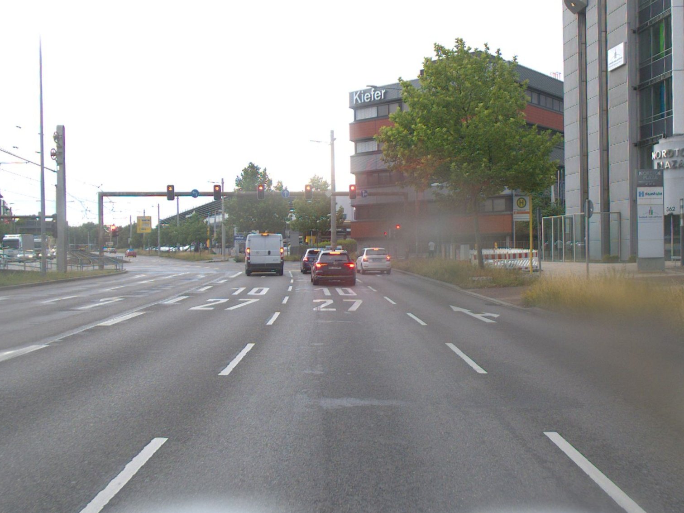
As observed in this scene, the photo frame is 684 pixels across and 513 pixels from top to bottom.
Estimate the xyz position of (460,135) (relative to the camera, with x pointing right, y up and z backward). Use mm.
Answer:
(5028, 4885, -30769)

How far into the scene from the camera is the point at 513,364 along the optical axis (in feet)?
32.4

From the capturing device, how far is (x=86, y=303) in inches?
809

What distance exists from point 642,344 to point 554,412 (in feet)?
19.4

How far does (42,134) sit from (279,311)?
19718 mm

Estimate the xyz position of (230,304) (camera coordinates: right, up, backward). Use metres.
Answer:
(-3.01, -1.25, -20.04)

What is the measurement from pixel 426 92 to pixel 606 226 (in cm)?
2274

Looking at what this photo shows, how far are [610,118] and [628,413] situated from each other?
142 ft

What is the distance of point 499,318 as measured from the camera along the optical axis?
1658cm

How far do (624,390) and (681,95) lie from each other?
37.9 metres

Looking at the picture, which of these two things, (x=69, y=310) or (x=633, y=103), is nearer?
(x=69, y=310)

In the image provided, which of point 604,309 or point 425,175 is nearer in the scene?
point 604,309

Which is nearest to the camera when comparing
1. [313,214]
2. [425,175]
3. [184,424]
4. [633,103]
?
[184,424]

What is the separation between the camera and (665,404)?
726 centimetres

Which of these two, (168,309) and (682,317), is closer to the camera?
(682,317)

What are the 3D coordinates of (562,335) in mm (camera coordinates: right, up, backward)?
(4022, -1378, -13173)

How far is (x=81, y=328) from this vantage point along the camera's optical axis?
14.0 metres

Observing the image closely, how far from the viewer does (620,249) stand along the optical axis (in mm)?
45329

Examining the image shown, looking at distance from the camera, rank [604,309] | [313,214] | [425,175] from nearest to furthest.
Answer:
[604,309] → [425,175] → [313,214]

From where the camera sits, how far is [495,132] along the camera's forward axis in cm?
2853

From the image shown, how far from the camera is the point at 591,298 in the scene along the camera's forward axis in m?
16.9

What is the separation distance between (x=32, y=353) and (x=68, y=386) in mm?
2933

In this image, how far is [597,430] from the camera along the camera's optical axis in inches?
244
